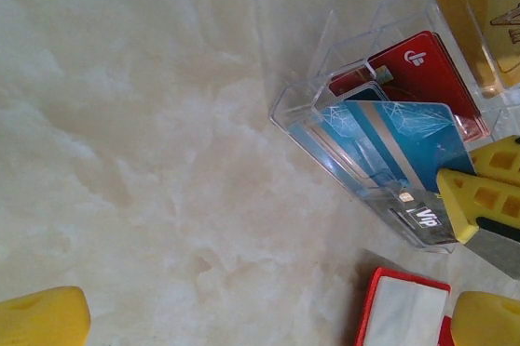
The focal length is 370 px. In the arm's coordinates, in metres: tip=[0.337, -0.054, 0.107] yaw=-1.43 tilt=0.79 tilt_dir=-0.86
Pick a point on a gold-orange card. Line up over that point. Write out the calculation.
Gold-orange card: pixel (505, 15)
Spot straight below the gripper: (134, 240)
Offset right in the image ≈ 0.154 m
Offset up in the image ≈ 0.109 m
Image right, in the arm's axes = (cos(yaw), sin(yaw)) = (cos(-1.43), sin(-1.43)) = (0.140, -0.990)
Image up, in the arm's axes = (-sin(yaw), cos(yaw)) = (0.990, 0.140)
Move = offset right * image right + offset up * image up = 0.154 * (0.140, -0.990) + 0.109 * (0.990, 0.140) = (0.129, -0.137) m
Goal = tip + move = (0.337, -0.054) + (0.129, -0.137) = (0.466, -0.191) m
Distance to move = sqrt(0.129^2 + (-0.137)^2) = 0.188 m
Already lined up (within 0.02 m)? 0.188 >= 0.02, so no
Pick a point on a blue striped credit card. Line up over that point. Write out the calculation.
Blue striped credit card: pixel (394, 139)
Spot straight below the gripper: (134, 240)
Offset right in the image ≈ 0.117 m
Offset up in the image ≈ 0.046 m
Image right, in the arm's axes = (cos(yaw), sin(yaw)) = (cos(-1.43), sin(-1.43)) = (0.140, -0.990)
Image up, in the arm's axes = (-sin(yaw), cos(yaw)) = (0.990, 0.140)
Move = offset right * image right + offset up * image up = 0.117 * (0.140, -0.990) + 0.046 * (0.990, 0.140) = (0.062, -0.109) m
Goal = tip + move = (0.337, -0.054) + (0.062, -0.109) = (0.399, -0.163) m
Distance to move = sqrt(0.062^2 + (-0.109)^2) = 0.125 m
Already lined up (within 0.02 m)? 0.125 >= 0.02, so no
